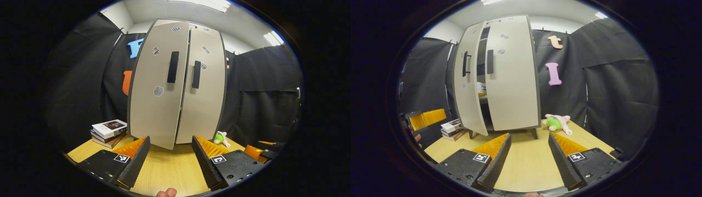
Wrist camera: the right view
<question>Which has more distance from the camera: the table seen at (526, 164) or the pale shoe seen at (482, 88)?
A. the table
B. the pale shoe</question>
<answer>B</answer>
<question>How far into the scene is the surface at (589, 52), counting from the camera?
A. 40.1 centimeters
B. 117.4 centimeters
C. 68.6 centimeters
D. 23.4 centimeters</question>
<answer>C</answer>
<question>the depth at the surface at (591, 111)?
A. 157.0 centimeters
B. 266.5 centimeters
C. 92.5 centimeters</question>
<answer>C</answer>
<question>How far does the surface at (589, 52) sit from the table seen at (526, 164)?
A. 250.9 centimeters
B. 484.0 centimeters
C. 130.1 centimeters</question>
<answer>C</answer>
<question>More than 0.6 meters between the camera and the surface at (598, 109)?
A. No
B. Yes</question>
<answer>B</answer>
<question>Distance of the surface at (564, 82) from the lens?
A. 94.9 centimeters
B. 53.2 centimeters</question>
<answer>A</answer>
